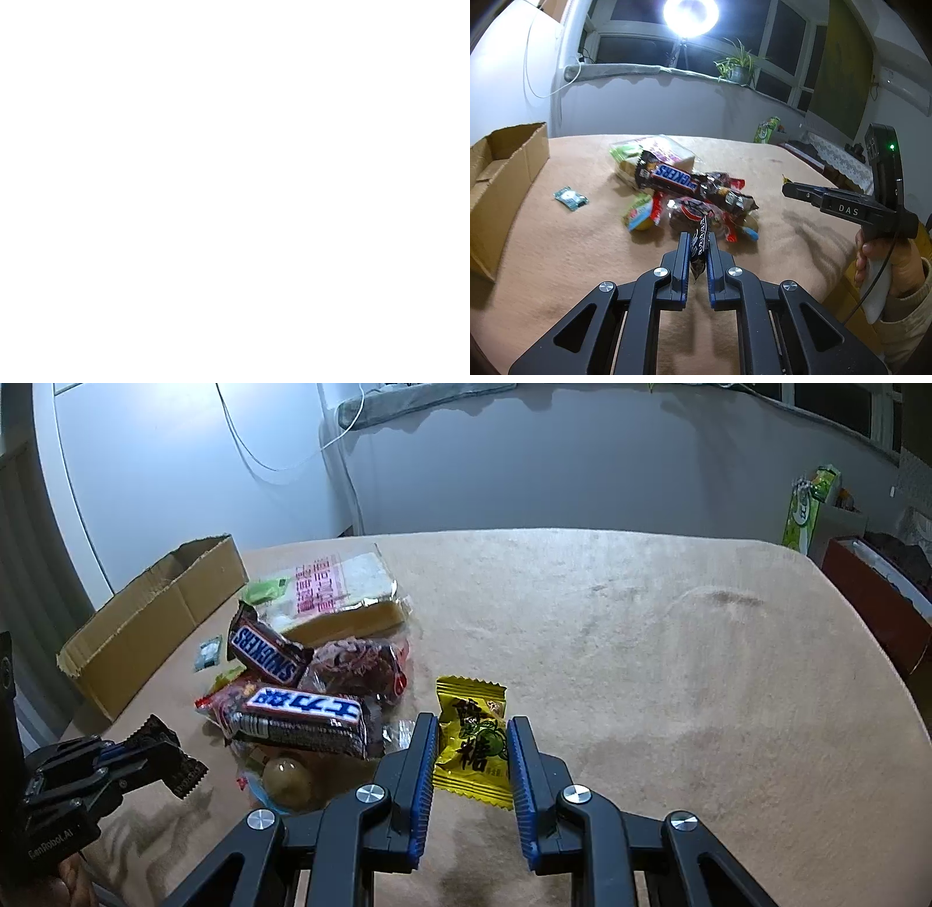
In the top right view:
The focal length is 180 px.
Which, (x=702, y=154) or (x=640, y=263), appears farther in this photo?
(x=702, y=154)

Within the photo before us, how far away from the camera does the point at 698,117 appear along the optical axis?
0.824 meters

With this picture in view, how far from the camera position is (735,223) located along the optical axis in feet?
0.545

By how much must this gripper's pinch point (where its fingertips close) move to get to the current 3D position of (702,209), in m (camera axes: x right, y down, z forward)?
(0.005, -0.018, 0.033)

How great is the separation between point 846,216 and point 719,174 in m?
0.157

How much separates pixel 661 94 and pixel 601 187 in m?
0.651

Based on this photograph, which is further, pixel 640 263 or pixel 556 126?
pixel 556 126

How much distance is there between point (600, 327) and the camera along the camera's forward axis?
0.132 feet

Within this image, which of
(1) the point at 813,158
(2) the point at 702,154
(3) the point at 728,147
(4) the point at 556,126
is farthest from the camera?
(1) the point at 813,158

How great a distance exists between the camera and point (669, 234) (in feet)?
0.544

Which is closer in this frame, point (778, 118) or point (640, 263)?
point (640, 263)

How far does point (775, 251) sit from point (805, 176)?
0.310m

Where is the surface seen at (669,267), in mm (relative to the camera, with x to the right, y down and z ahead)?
(-14, 38, 82)

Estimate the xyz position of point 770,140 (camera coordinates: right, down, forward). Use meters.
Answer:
(0.433, -0.305, 0.963)

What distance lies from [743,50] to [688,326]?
1.092 m

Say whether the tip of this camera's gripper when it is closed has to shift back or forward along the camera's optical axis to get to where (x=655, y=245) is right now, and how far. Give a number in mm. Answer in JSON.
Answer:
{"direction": "forward", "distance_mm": 21}

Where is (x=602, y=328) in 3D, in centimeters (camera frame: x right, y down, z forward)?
(-3.3, 4.7, 4.1)

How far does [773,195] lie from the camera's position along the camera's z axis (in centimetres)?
27.4

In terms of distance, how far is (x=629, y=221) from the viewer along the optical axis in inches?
6.05

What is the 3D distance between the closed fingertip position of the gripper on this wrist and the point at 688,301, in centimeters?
5.0

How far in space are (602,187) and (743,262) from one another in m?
0.184

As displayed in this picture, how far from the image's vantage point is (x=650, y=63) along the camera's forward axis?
116.2 centimetres

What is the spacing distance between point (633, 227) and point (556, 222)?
0.289ft

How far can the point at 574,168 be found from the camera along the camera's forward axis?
0.220m

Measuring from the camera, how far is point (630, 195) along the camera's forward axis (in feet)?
0.663

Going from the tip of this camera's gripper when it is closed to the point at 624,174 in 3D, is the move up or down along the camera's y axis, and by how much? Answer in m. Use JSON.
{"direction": "up", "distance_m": 0.057}

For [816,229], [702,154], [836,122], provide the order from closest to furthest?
1. [816,229]
2. [702,154]
3. [836,122]
